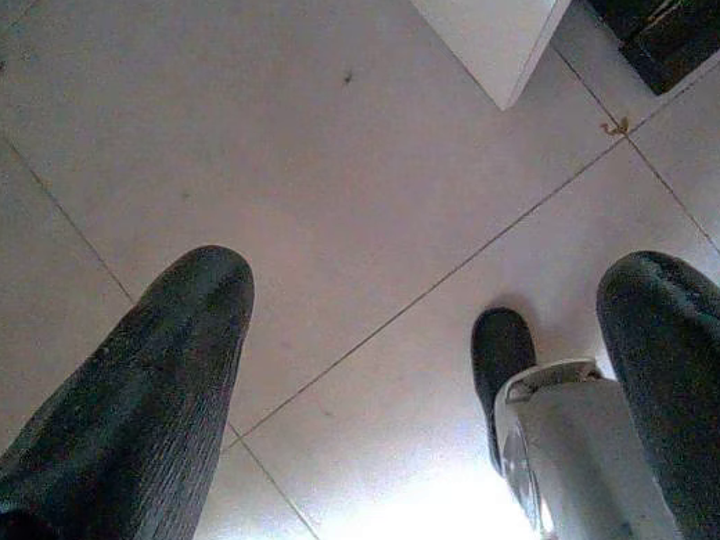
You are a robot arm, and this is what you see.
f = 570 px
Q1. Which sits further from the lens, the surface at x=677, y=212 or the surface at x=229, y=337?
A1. surface at x=677, y=212

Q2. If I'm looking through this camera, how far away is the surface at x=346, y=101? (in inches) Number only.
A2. 25.5

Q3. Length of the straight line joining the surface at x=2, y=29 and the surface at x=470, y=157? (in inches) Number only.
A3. 24.6

